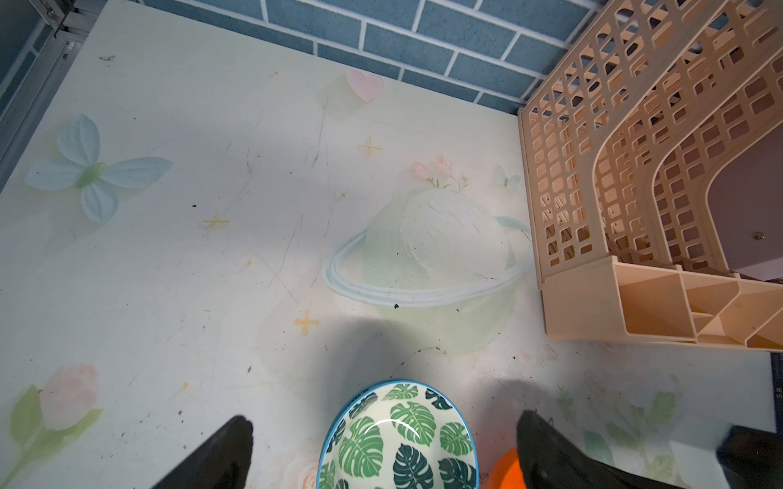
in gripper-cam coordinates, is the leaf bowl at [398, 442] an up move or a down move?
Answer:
Down
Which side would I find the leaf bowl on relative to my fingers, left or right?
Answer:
Right
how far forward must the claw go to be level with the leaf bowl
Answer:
8.6cm
